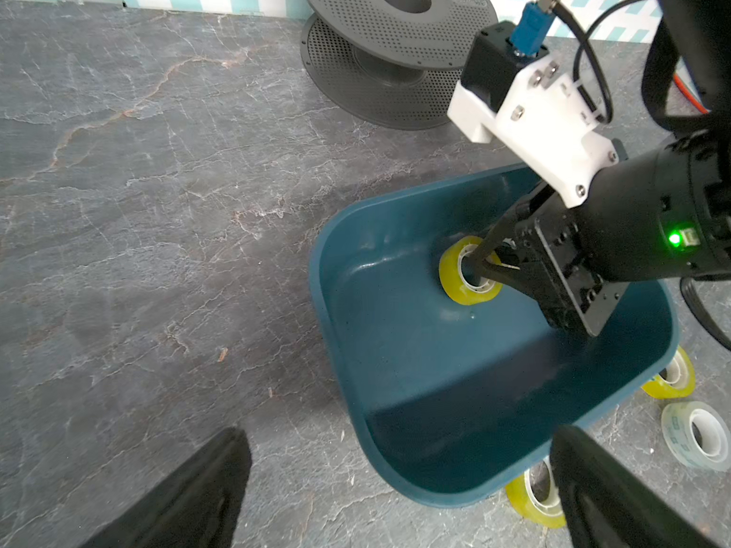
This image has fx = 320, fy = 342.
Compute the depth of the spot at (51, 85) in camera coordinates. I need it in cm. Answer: That's 27.9 centimeters.
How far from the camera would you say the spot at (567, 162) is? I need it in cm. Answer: 14.7 centimeters, roughly.
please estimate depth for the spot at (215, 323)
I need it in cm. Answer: 22.7 centimeters, roughly.
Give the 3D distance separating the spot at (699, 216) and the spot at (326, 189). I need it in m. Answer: I get 0.241 meters.
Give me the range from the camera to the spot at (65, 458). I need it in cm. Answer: The depth is 19.1 centimeters.
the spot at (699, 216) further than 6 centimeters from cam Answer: Yes
